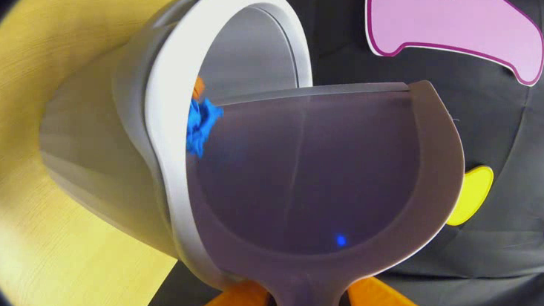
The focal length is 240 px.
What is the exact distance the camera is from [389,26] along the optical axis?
25.4 centimetres

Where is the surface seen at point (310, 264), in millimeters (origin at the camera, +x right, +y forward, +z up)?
(18, 111, -66)

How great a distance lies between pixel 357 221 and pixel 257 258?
0.06m

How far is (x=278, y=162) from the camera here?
15.0 centimetres

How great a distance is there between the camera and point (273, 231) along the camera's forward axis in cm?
13.2

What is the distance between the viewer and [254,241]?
0.13 meters

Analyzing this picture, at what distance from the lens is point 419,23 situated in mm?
230

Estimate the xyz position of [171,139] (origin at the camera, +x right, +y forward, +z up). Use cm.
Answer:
(-3.1, 6.8, 0.5)

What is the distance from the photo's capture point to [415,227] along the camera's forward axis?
0.10 meters

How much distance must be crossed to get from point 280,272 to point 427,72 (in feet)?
1.15

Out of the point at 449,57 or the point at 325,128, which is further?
the point at 449,57

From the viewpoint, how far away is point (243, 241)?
0.13 m

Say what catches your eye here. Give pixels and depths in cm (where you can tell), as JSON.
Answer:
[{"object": "pale purple dustpan", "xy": [314, 177], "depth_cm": 14.0}, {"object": "bench", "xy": [55, 244]}, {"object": "garbage bin", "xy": [167, 111], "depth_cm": 6.3}]

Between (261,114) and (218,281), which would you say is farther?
(261,114)

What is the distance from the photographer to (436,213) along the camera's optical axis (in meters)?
0.09

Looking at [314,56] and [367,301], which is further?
[314,56]

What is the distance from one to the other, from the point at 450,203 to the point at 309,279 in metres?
0.08

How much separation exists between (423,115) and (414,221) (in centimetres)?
8.0
